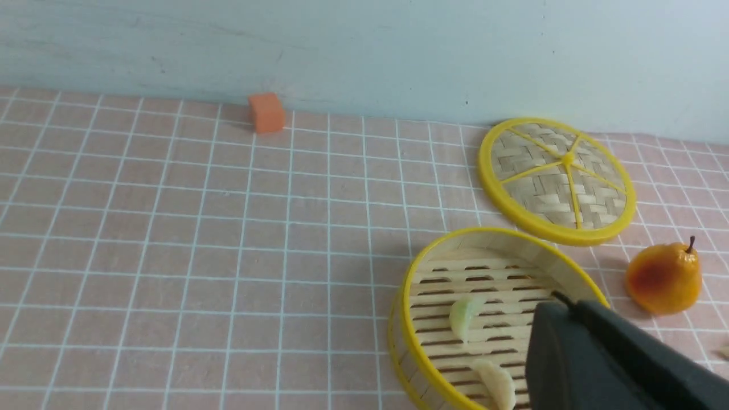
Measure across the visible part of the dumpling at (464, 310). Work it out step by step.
Physical span ≈ 4.1 cm
Opposite edges: (455, 334), (470, 297)
Apparent span = √((470 − 455)² + (334 − 297)²) = 40 px
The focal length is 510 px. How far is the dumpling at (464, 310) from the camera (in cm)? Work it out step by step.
Distance = focal length × physical span ÷ apparent span = 510 × 4.1 ÷ 40 = 52.3 cm
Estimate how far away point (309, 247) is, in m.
0.580
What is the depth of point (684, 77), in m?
0.726
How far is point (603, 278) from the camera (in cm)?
63.0
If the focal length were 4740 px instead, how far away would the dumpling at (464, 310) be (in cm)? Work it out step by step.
Distance = focal length × physical span ÷ apparent span = 4740 × 4.1 ÷ 40 = 485.9 cm
